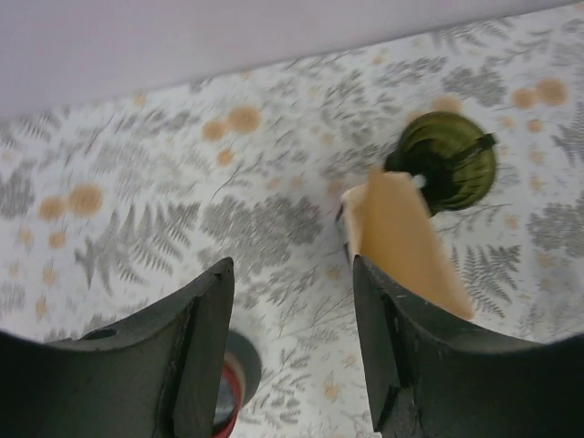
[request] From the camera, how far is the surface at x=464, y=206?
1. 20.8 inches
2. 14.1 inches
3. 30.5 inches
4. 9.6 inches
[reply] 2
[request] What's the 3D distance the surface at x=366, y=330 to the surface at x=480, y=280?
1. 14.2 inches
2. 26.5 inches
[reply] 1
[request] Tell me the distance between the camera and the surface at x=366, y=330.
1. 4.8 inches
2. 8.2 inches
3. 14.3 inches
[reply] 1
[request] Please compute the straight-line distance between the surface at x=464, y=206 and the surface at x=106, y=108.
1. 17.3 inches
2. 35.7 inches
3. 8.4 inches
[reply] 1
